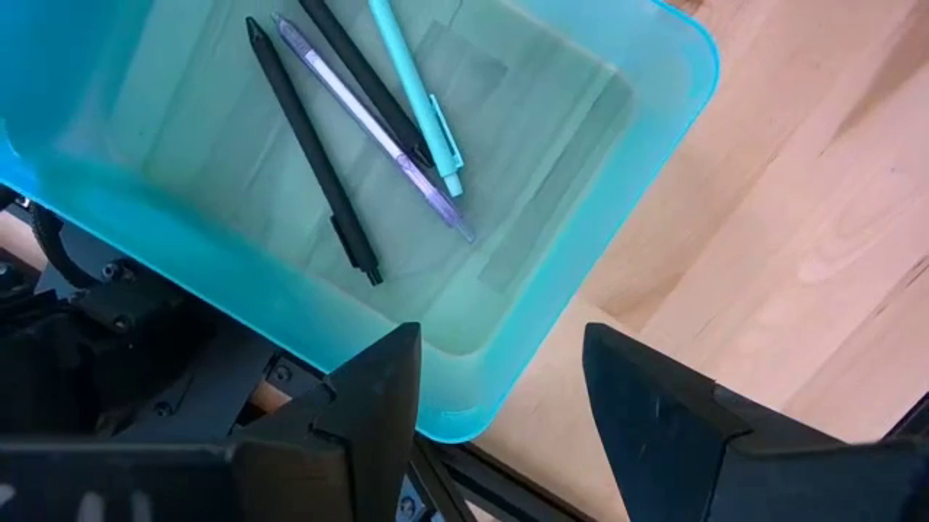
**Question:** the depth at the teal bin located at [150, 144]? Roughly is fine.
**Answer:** 25 centimetres.

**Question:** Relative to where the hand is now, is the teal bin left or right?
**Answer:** Left.

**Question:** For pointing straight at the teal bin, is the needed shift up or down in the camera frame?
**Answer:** Up.

